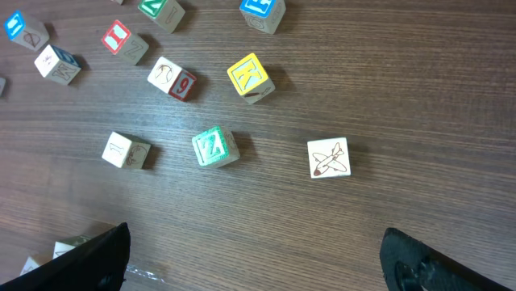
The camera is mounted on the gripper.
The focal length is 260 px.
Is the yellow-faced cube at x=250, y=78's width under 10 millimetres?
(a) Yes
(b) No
b
